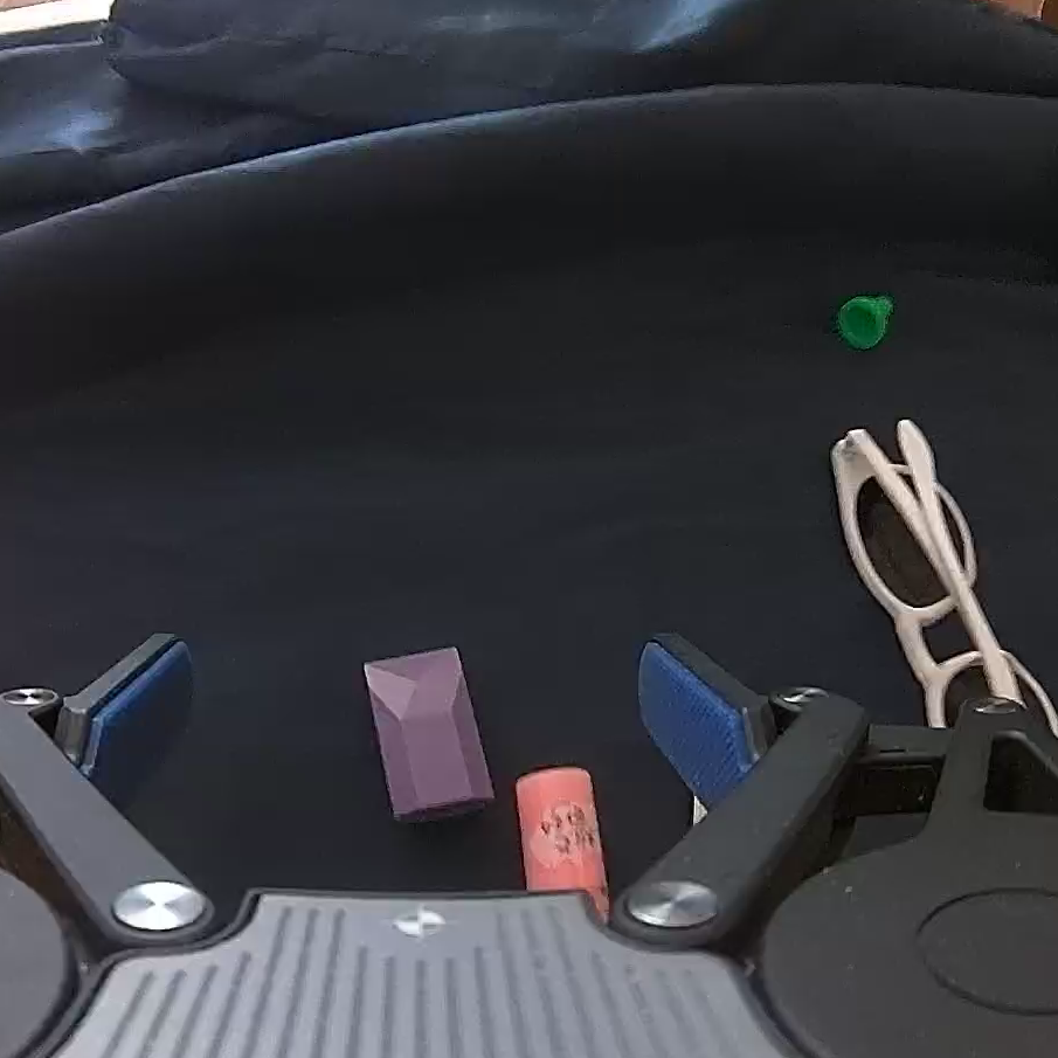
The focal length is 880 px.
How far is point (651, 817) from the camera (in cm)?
18.2
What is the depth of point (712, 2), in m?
0.286
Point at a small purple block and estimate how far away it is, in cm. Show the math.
Location: (436, 770)
Opposite edges: (379, 745), (476, 725)
Size in the image = √((476 − 379)² + (745 − 725)²) = 99 px
Actual size ≈ 2.1 cm
Depth = focal length × actual size / size in the image = 880 × 2.1 / 99 = 18.7 cm
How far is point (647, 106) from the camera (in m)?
0.236
